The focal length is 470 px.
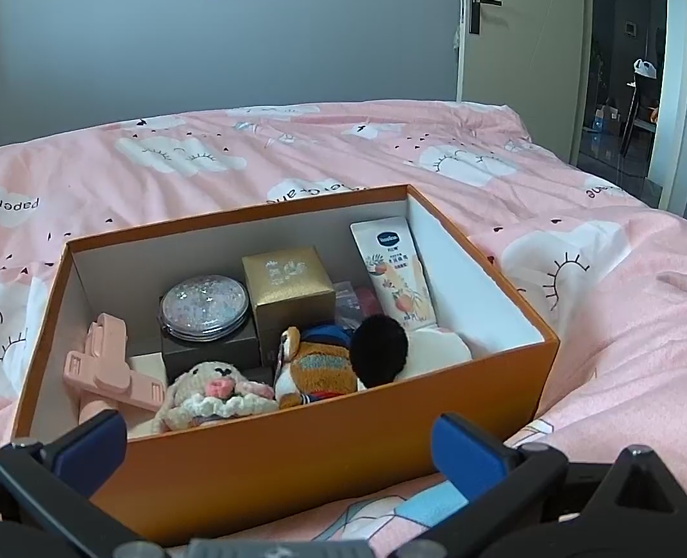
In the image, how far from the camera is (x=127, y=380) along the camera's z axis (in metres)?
0.30

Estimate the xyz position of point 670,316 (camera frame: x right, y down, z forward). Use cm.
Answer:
(21.3, 2.1, 25.7)

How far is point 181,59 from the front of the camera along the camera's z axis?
192.2 cm

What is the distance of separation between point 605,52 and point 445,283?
5325mm

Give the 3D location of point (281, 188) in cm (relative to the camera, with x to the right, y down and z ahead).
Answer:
(-9.4, -14.1, 74.1)

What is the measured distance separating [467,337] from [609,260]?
17.5cm

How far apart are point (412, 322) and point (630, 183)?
150.61 inches

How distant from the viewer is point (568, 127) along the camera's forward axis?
2.40 meters

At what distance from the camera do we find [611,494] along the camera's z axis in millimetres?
70

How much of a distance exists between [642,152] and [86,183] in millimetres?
4651

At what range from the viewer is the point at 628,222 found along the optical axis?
428 mm

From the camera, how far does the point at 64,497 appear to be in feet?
0.20

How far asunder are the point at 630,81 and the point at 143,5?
4.50 metres

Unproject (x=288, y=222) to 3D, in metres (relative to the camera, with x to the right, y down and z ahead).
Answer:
(-0.045, -0.047, 0.397)

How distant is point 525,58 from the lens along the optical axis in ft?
6.97

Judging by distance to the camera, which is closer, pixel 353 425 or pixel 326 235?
pixel 353 425

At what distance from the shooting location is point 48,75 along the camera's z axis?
1.77 meters

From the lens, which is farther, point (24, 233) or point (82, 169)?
point (82, 169)

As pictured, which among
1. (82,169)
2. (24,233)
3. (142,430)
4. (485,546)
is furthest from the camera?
(82,169)

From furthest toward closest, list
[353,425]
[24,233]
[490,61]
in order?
[490,61], [24,233], [353,425]

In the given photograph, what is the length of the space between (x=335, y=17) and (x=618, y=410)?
2.20 meters

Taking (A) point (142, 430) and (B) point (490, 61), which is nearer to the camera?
(A) point (142, 430)

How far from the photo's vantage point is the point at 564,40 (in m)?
2.12
